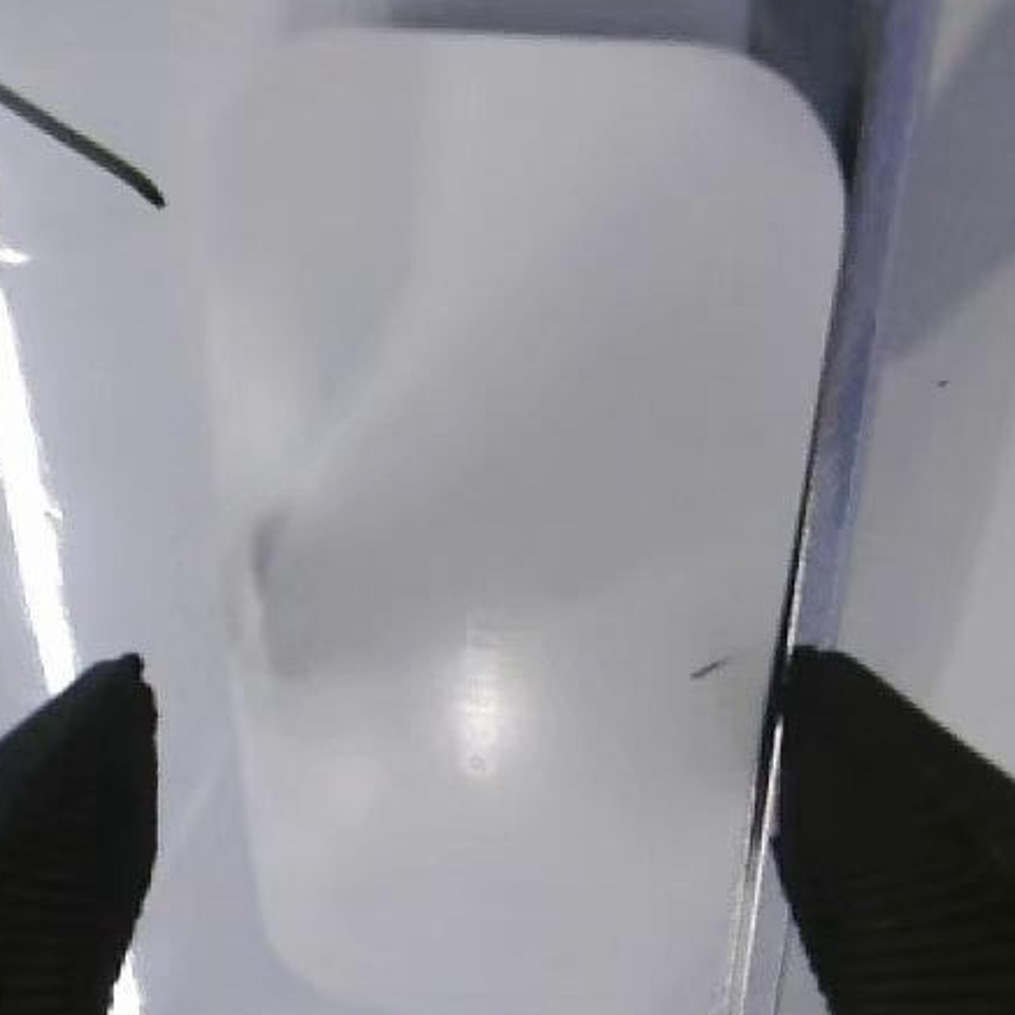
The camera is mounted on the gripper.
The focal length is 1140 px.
the eraser real width:
6.1 cm
